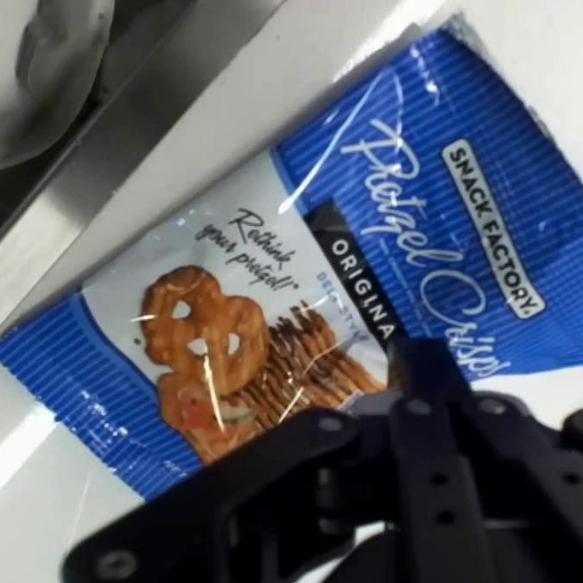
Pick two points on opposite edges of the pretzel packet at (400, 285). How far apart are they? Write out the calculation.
Actual size ≈ 17.6 cm
Opposite edges: (126, 483), (568, 164)
Size in the image = √((568 - 126)² + (483 - 164)²) = 545 px
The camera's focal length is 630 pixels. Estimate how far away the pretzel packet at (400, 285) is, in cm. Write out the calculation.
Distance = focal length × actual size / size in the image = 630 × 17.6 / 545 = 20.3 cm
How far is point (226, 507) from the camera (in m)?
0.096
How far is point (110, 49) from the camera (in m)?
0.347
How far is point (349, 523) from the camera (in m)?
0.125
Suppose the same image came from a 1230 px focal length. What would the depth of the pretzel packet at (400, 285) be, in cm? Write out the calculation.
Distance = focal length × actual size / size in the image = 1230 × 17.6 / 545 = 39.7 cm
